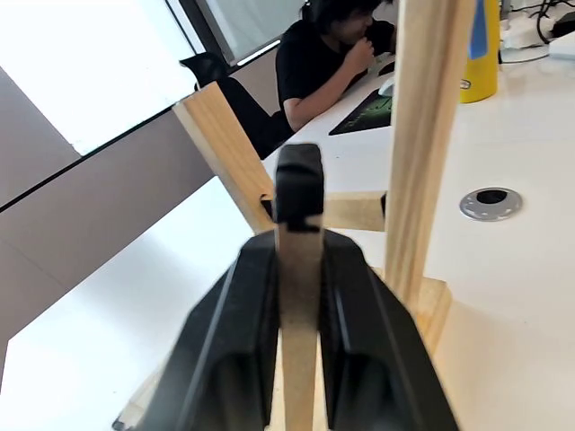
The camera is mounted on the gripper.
Less than 8 cm between the lens and point (200, 136)?
no
How far off is point (76, 376) from whoever took this picture? Report lengths in cm.
39.1 cm
What's the distance from my viewpoint to point (95, 363)? Report lengths in cm.
39.6 cm
What is the distance between point (562, 39) and point (200, 136), measured point to point? Report lengths in cm.
69.1 cm
